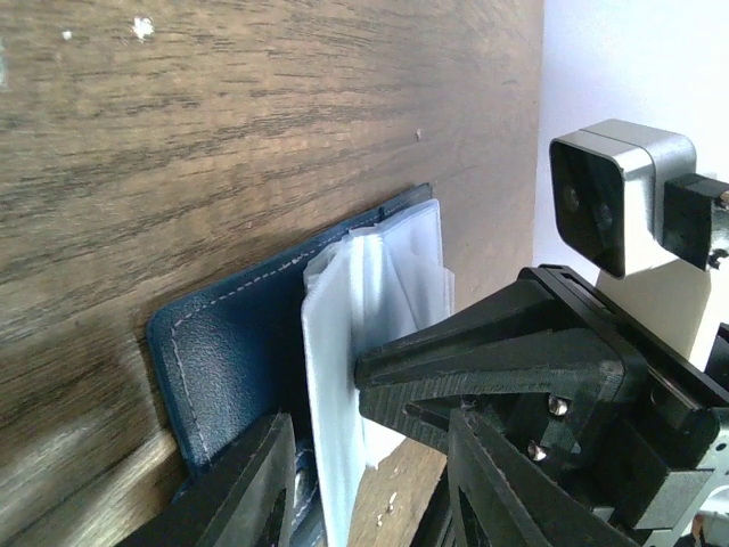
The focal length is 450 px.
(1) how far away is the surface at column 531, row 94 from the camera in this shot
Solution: 503 mm
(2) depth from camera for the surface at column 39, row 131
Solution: 69 mm
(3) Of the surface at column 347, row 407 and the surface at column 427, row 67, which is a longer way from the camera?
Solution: The surface at column 427, row 67
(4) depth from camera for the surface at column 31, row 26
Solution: 67 mm
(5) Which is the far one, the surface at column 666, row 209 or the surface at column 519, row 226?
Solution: The surface at column 519, row 226
